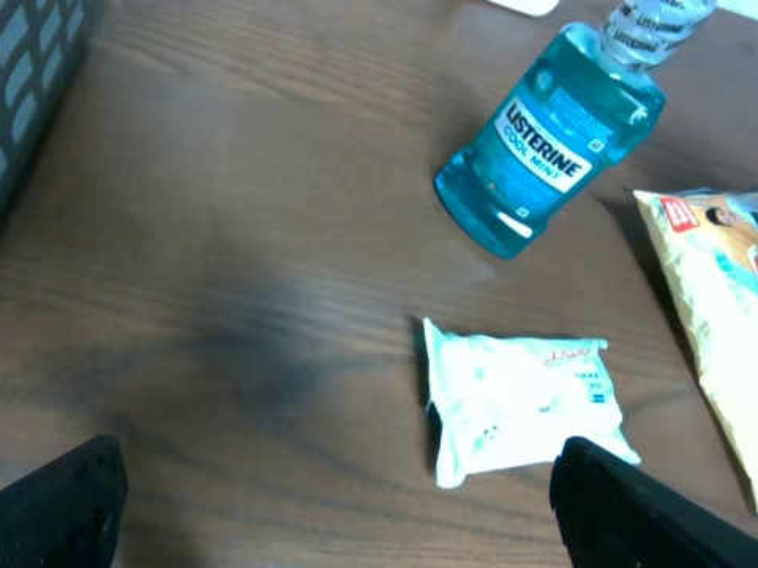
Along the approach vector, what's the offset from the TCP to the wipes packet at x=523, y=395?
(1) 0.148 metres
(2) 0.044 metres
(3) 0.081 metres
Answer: (1)
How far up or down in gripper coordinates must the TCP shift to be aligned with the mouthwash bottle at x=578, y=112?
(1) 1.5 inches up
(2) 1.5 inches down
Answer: (1)
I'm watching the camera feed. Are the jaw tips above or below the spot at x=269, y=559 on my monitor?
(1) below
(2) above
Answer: (2)
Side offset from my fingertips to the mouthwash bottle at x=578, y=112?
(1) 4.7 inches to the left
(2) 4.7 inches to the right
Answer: (2)
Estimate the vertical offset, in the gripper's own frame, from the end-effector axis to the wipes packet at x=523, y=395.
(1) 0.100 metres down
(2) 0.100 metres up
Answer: (1)
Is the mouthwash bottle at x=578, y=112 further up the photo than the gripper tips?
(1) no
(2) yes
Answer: (2)
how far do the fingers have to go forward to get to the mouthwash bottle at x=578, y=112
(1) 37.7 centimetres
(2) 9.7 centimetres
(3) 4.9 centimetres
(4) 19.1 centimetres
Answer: (4)
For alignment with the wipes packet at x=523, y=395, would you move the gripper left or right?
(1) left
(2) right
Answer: (2)
